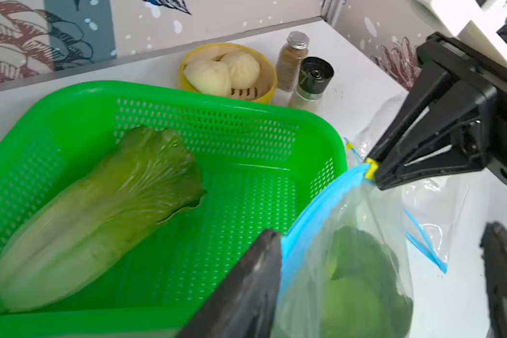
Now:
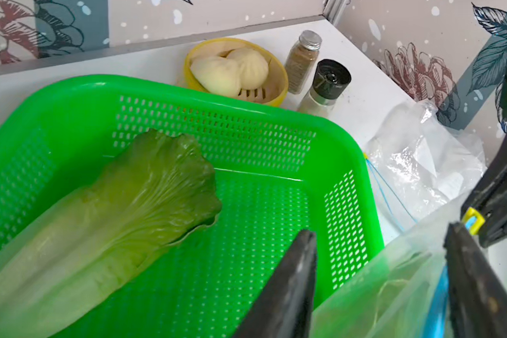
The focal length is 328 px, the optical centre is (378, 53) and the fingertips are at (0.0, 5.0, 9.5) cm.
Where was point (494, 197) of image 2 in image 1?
[391, 150]
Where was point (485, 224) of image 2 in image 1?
[378, 170]
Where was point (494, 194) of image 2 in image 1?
[391, 148]
